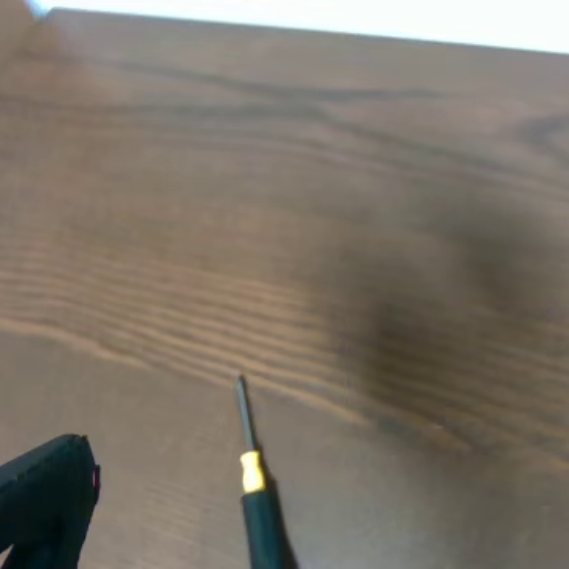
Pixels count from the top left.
Say whether the arm needs to shift left or right to align with the black-handled screwdriver.
left

How far from the camera would you say the black-handled screwdriver is? In centimeters, please. Roughly is fine. Don't use digits.
twenty-nine centimetres

In the wrist camera image, does the gripper need to move up or down to point straight at the black-handled screwdriver?
down

